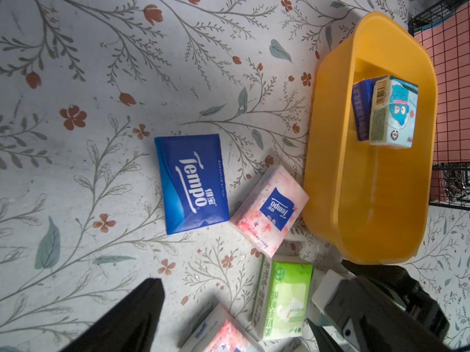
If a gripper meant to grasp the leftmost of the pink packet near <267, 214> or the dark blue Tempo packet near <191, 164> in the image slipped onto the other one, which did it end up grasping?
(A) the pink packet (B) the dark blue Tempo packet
A
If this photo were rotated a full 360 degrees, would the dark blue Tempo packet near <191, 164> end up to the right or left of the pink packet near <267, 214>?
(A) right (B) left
B
